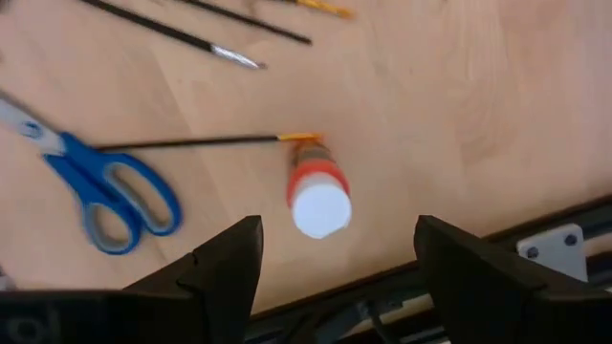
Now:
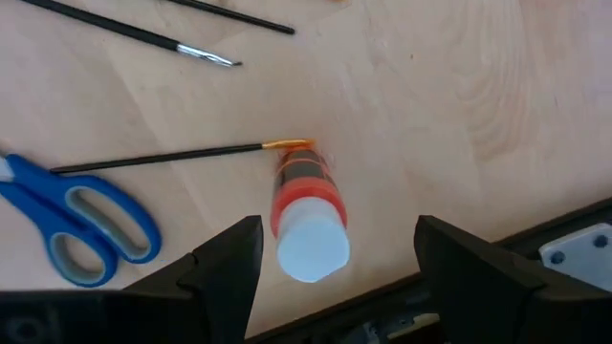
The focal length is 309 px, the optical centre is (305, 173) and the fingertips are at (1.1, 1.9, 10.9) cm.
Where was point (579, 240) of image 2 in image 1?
[551, 238]
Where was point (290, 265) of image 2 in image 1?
[304, 221]
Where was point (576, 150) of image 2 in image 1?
[550, 159]
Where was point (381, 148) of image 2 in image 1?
[381, 147]
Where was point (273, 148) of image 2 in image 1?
[286, 141]
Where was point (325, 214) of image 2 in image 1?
[332, 184]
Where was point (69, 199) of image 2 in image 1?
[106, 173]
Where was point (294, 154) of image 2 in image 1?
[305, 146]
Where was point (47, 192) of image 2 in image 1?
[88, 166]
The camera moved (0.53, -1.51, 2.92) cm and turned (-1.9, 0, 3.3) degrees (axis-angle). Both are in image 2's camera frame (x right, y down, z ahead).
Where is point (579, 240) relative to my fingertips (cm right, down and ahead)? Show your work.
In image 1: (551, 238)
Lens distortion: small
Corrected for the turn = (551, 238) rotated by (1.9, 0, -3.3) degrees = (553, 213)
Disparity in y = 213 - 240 = -27 px
Pixels from centre = 213 - 173 = 40 px
Depth = (focal length × move down - pixels from centre × move ahead) / disparity = (309 × (-1.51) - 40 × 2.92) / (-27) = (-466.59 - 116.8) / (-27) = -583.39 / (-27) = 21.6 cm
Right of the camera = (x - centre x) × depth / focal length = (579 - 305) × 21.6 / 309 = 19.2 cm
Down from the camera = (y - centre y) × depth / focal length = (240 - 173) × 21.6 / 309 = 4.7 cm
From the fingertips = (right, down, depth) - fingertips = (19.2, 4.7, 21.6) - (1.1, 1.9, 10.9) = (18.1, 2.8, 10.7) cm
Between the fingers? no
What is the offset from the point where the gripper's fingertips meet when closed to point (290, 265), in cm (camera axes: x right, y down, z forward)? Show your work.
In image 1: (304, 221)
Lens distortion: small
Corrected for the turn = (304, 221) rotated by (1.9, 0, -3.3) degrees = (306, 211)
Disparity in y = 211 - 265 = -54 px
Pixels from centre = 211 - 173 = 38 px
Depth = (focal length × move down - pixels from centre × move ahead) / disparity = (309 × (-1.51) - 38 × 2.92) / (-54) = (-466.59 - 110.96) / (-54) = -577.55 / (-54) = 10.7 cm
Right of the camera = (x - centre x) × depth / focal length = (290 - 305) × 10.7 / 309 = -0.5 cm
Down from the camera = (y - centre y) × depth / focal length = (265 - 173) × 10.7 / 309 = 3.2 cm
From the fingertips = (right, down, depth) - fingertips = (-0.5, 3.2, 10.7) - (1.1, 1.9, 10.9) = (-1.6, 1.3, -0.2) cm
Between the fingers? maybe
